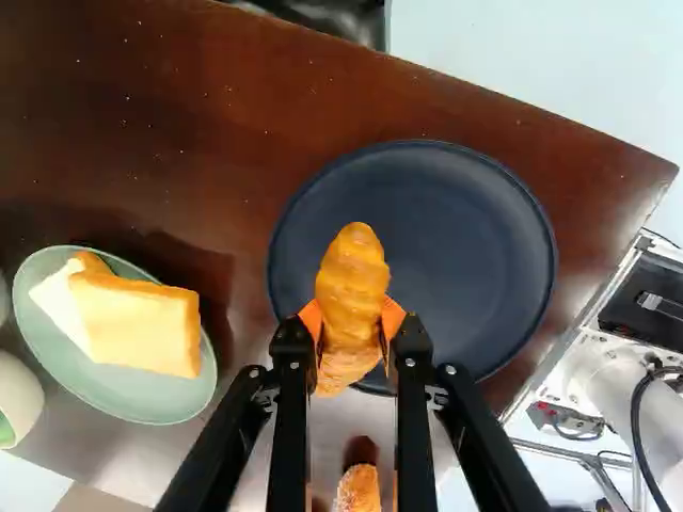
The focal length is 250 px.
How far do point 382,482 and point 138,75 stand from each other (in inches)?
21.53

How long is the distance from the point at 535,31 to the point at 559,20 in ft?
0.240

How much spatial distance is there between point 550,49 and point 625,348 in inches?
32.90

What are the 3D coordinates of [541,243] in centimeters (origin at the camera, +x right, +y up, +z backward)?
(15.7, 1.8, -21.0)

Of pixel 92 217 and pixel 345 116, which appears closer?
pixel 345 116

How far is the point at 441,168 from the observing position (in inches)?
7.81

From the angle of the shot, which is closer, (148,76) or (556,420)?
(148,76)

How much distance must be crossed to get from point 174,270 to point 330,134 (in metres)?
0.212

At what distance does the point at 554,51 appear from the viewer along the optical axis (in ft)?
2.391

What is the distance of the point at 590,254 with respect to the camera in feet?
0.720

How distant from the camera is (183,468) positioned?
85mm

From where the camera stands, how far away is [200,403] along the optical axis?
0.324m

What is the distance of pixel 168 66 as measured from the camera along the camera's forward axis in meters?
0.198

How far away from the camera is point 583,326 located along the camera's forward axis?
464mm

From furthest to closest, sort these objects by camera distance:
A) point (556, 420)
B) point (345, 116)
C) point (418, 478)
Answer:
1. point (556, 420)
2. point (345, 116)
3. point (418, 478)

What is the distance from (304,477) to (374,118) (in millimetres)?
221

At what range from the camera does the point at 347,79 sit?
0.627 feet

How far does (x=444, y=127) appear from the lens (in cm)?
19.7

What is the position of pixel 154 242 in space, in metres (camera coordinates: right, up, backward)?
(-0.201, 0.023, -0.257)

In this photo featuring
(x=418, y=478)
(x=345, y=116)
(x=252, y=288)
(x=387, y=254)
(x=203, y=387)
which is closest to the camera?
(x=418, y=478)

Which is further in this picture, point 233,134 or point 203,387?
point 203,387

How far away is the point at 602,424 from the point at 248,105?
101.9 centimetres

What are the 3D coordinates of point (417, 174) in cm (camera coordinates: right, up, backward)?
(5.2, 7.2, -20.2)
